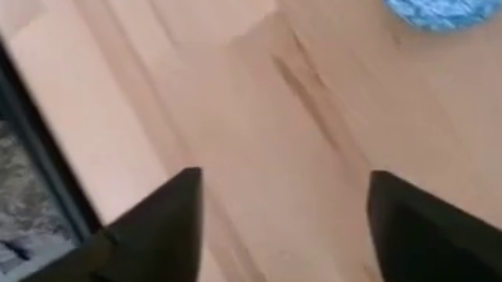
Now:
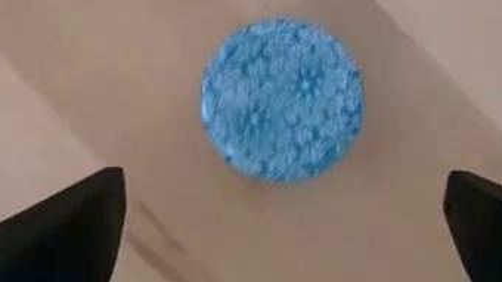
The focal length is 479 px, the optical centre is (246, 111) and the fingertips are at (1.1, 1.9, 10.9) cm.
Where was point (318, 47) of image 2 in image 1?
out of view
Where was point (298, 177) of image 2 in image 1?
[445, 27]
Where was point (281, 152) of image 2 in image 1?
[435, 2]
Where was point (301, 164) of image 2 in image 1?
[451, 15]
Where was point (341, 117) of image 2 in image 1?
out of view
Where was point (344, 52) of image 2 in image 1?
out of view
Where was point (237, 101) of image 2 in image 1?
out of view
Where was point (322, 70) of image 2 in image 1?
out of view
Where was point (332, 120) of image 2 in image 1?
out of view
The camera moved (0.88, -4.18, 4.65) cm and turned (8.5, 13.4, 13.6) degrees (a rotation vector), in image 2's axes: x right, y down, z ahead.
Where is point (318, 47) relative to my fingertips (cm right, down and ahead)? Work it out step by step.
In image 1: out of view, so can't triangulate
Estimated depth ≈ 17.2 cm
Right of the camera = (x − centre x) × depth ÷ focal length = (318 − 246) × 17.2 ÷ 479 = 2.6 cm
Down from the camera = (y − centre y) × depth ÷ focal length = (47 − 111) × 17.2 ÷ 479 = -2.3 cm
From the fingertips = (right, down, depth) − fingertips = (2.6, -2.3, 17.2) − (1.1, 1.9, 10.9) = (1.5, -4.2, 6.3) cm
Is that point where the fingertips would close? no
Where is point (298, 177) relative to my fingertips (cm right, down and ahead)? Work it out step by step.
In image 1: (445, 27)
Lens distortion: small
Without the rotation = (445, 27) rotated by (-8.5, -13.4, -13.6) degrees = (307, 73)
Parallax in y = 73 − 177 = -104 px
Pixels from centre = 73 − 111 = -38 px
Depth = (focal length × move down − pixels from centre × move ahead) ÷ parallax = (479 × (-4.18) − (-38) × 4.65) ÷ (-104) = (-2002.22 − (-176.7)) ÷ (-104) = -1825.52 ÷ (-104) = 17.6 cm
Right of the camera = (x − centre x) × depth ÷ focal length = (298 − 246) × 17.6 ÷ 479 = 1.9 cm
Down from the camera = (y − centre y) × depth ÷ focal length = (177 − 111) × 17.6 ÷ 479 = 2.4 cm
From the fingertips = (right, down, depth) − fingertips = (1.9, 2.4, 17.6) − (1.1, 1.9, 10.9) = (0.8, 0.5, 6.7) cm
Is that point where the fingertips would close? no
